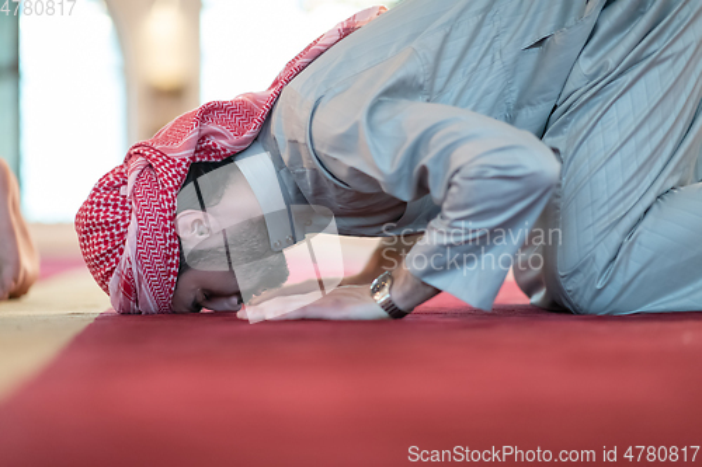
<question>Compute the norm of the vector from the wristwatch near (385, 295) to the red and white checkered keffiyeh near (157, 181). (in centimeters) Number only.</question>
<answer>31.7</answer>
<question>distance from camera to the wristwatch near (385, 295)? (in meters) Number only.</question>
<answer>1.001</answer>
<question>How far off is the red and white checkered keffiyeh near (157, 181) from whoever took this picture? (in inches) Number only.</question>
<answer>41.6</answer>
